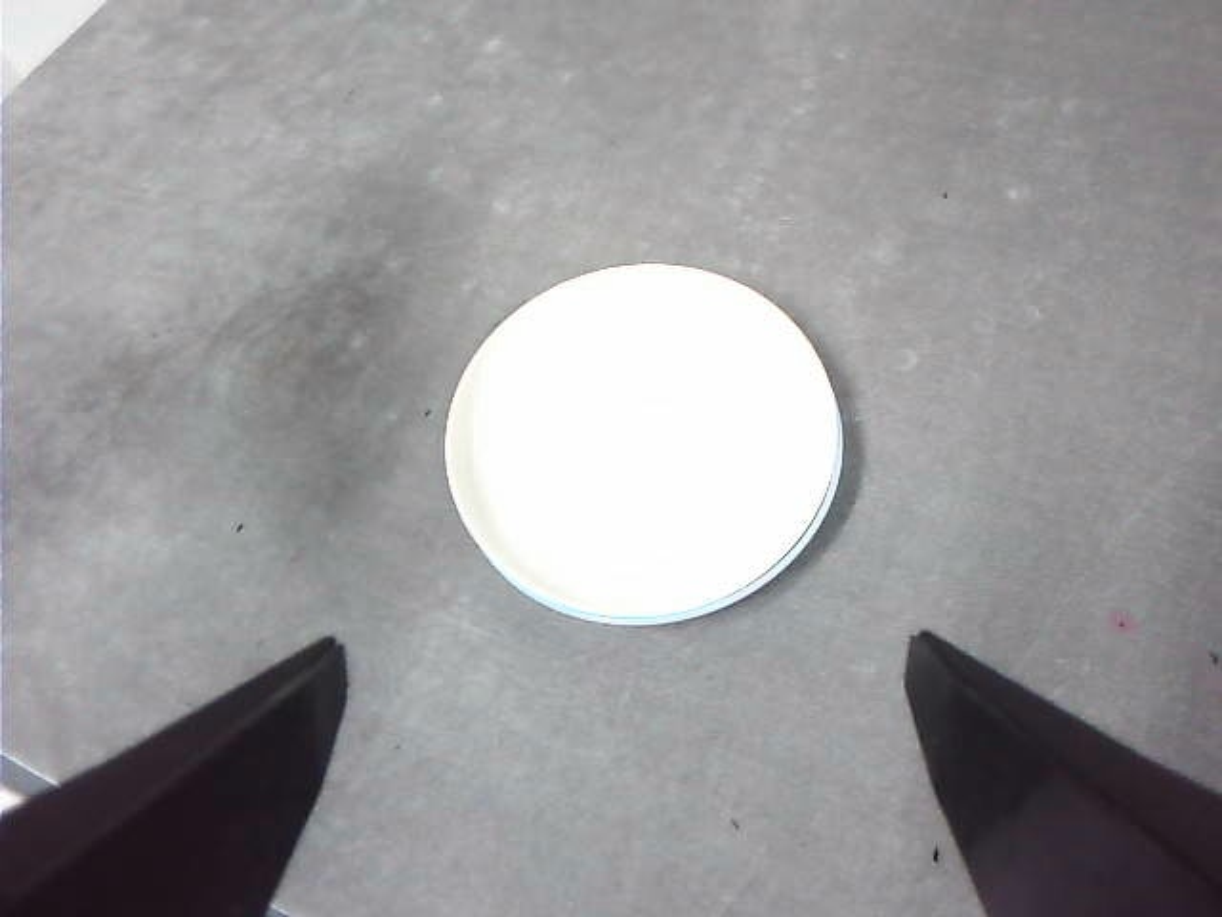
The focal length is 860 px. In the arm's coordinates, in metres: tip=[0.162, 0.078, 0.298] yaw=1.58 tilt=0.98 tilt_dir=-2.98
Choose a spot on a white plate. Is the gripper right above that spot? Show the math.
White plate: at (642, 428)
Where the gripper would land: (774, 910)
Gap right in the image ≈ -0.051 m
Gap up in the image ≈ 0.233 m
Image right, in the arm's axes = (cos(yaw), sin(yaw)) = (cos(1.58), sin(1.58)) = (-0.009, 1.000)
Image up, in the arm's axes = (-sin(yaw), cos(yaw)) = (-1.000, -0.009)
Move = gap right × image right + gap up × image up = -0.051 × (-0.009, 1.000) + 0.233 × (-1.000, -0.009) = (-0.233, -0.053) m
New position = tip + move = (0.162, 0.078) + (-0.233, -0.053) = (-0.071, 0.025) m
Distance to move = √((-0.233)² + (-0.053)²) = 0.239 m
Lined up (within 0.02 m)? 0.239 ≥ 0.02, so no
